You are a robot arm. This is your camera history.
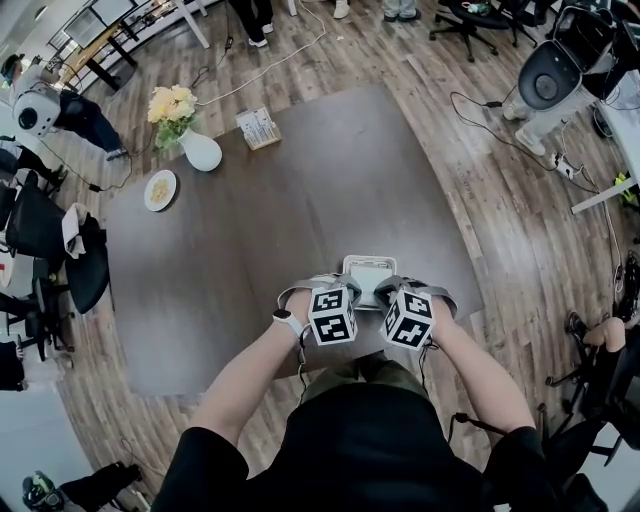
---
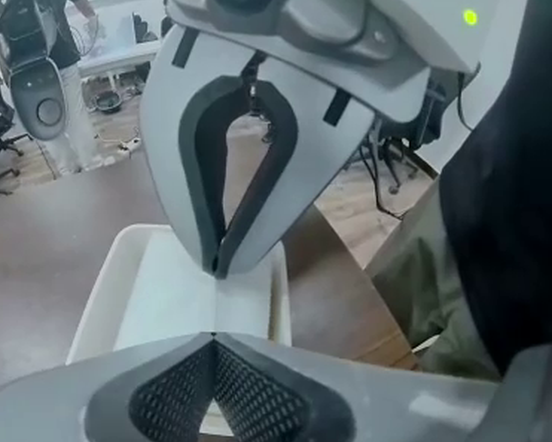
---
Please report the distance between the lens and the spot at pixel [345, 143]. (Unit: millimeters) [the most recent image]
84
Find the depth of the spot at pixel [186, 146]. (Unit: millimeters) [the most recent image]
84
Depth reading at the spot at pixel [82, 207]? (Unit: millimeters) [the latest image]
234
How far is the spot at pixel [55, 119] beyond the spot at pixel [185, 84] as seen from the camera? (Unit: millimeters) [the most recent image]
701
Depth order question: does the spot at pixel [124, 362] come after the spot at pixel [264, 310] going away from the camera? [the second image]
No.
